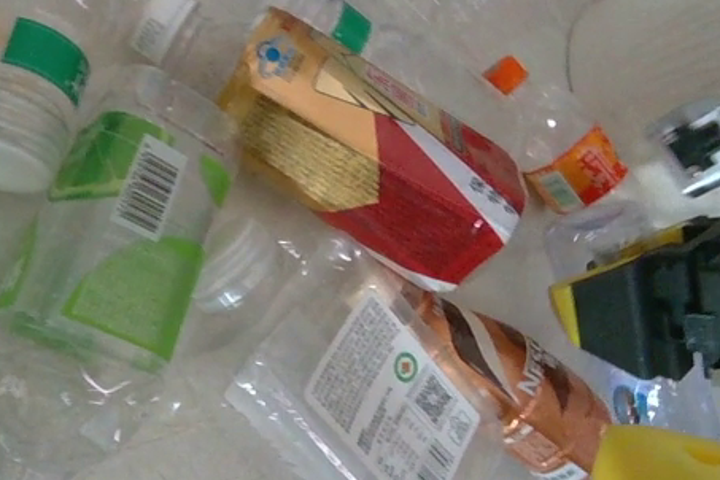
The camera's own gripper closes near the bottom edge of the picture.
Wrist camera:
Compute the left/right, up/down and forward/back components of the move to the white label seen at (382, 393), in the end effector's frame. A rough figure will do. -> right by 4 cm / down by 10 cm / forward by 13 cm
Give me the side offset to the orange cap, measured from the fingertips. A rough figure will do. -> right by 15 cm
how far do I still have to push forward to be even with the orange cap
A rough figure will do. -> 35 cm
